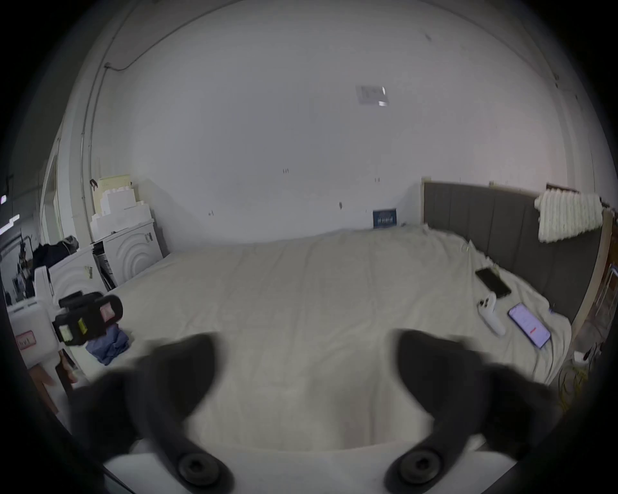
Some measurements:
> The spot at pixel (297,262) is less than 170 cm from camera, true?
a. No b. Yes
b
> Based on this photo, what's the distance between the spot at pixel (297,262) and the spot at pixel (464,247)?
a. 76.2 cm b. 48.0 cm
a
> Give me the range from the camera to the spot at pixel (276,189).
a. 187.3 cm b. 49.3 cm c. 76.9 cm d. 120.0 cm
d
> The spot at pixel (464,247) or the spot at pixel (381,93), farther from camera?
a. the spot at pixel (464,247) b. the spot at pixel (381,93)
b
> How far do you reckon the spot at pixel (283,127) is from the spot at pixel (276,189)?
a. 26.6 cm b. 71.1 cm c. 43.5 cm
c
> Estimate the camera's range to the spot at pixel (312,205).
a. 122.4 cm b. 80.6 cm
a
